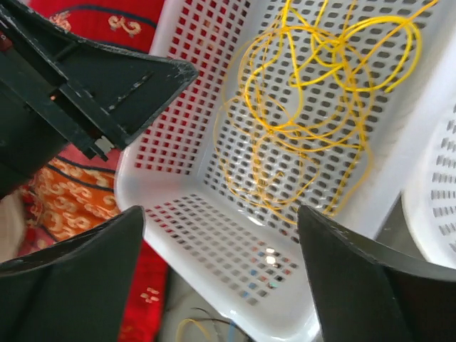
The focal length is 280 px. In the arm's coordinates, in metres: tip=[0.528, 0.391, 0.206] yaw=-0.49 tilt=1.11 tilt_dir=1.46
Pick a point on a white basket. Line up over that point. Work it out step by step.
White basket: pixel (216, 239)
Where the gripper would land: (321, 207)
Gap right in the image ≈ -0.099 m
Gap up in the image ≈ -0.033 m
Image right, in the arm's axes = (cos(yaw), sin(yaw)) = (cos(-0.49), sin(-0.49)) = (0.882, -0.471)
Image up, in the arm's axes = (-sin(yaw), cos(yaw)) = (0.471, 0.882)
Move = gap right × image right + gap up × image up = -0.099 × (0.882, -0.471) + (-0.033) × (0.471, 0.882) = (-0.103, 0.018) m
New position = tip + move = (0.528, 0.391) + (-0.103, 0.018) = (0.425, 0.409) m
Distance to move = √((-0.103)² + 0.018²) = 0.105 m
Already lined up (within 0.02 m)? 0.105 ≥ 0.02, so no
